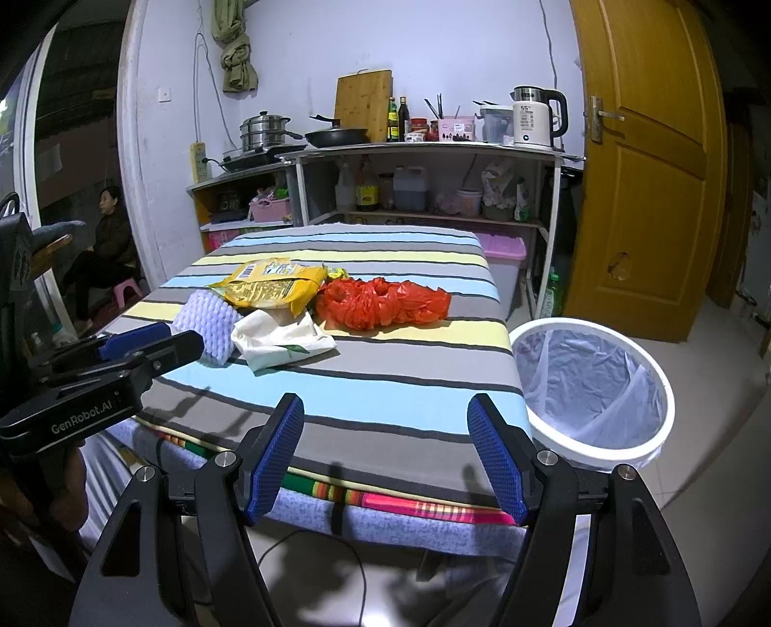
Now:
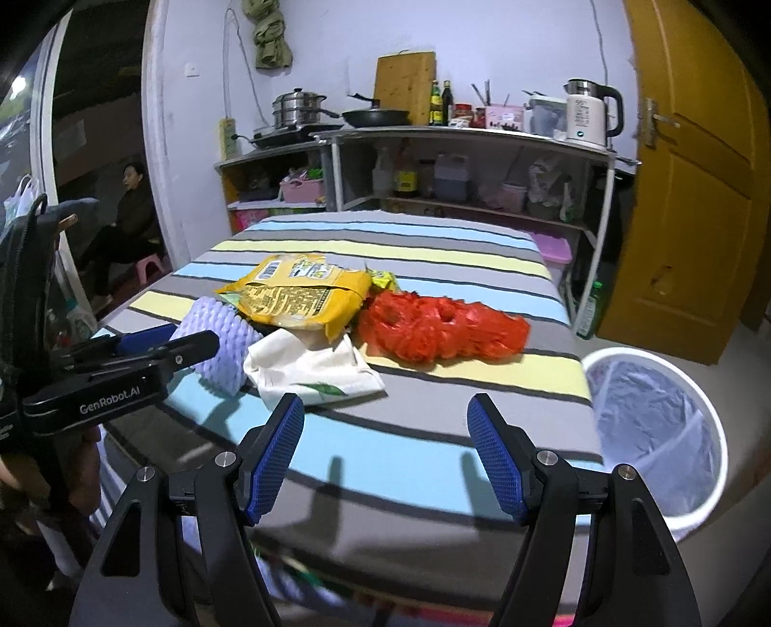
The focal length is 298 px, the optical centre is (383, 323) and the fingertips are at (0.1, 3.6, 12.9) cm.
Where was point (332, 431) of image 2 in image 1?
[299, 381]
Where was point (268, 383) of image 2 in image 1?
[250, 345]
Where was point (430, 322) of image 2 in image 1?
[368, 296]
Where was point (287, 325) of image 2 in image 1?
[263, 306]
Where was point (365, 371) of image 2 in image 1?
[322, 337]
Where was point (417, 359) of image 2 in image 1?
[361, 326]
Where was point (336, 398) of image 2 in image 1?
[300, 356]
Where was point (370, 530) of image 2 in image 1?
[333, 450]
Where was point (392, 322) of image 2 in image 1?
[341, 299]
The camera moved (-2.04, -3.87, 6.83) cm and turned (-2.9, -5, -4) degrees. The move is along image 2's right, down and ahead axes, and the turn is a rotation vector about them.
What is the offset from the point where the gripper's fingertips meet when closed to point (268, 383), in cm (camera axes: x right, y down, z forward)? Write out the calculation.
In image 1: (250, 345)
Lens distortion: small
Corrected for the turn = (250, 345) rotated by (2.9, 5, 4) degrees = (280, 321)
Disparity in y = 321 - 383 = -62 px
Pixels from centre = 321 - 323 = -2 px
Depth = (focal length · move down - pixels from centre · move ahead) / disparity = (298 · (-3.87) - (-2) · 6.83) / (-62) = (-1153.26 - (-13.66)) / (-62) = -1139.6 / (-62) = 18.4 cm
Right of the camera ≈ -7.6 cm
Down from the camera ≈ 3.9 cm
Offset = (right, down, depth) - fingertips = (-7.6, 3.9, 18.4) - (0.1, 3.6, 12.9) = (-7.7, 0.3, 5.5) cm
Would the fingertips close on that exact spot? no
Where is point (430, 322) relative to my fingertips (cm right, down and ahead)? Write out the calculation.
In image 1: (368, 296)
Lens distortion: small
Corrected for the turn = (368, 296) rotated by (2.9, 5, 4) degrees = (396, 281)
Disparity in y = 281 - 322 = -41 px
Pixels from centre = 281 - 323 = -42 px
Depth = (focal length · move down - pixels from centre · move ahead) / disparity = (298 · (-3.87) - (-42) · 6.83) / (-41) = (-1153.26 - (-286.86)) / (-41) = -866.4 / (-41) = 21.1 cm
Right of the camera = (x - centre x) · depth / focal length = (430 - 383) · 21.1 / 298 = 3.3 cm
Down from the camera = (y - centre y) · depth / focal length = (322 - 323) · 21.1 / 298 = -0.1 cm
Offset = (right, down, depth) - fingertips = (3.3, -0.1, 21.1) - (0.1, 3.6, 12.9) = (3.2, -3.7, 8.2) cm
Would the fingertips close on that exact spot? no
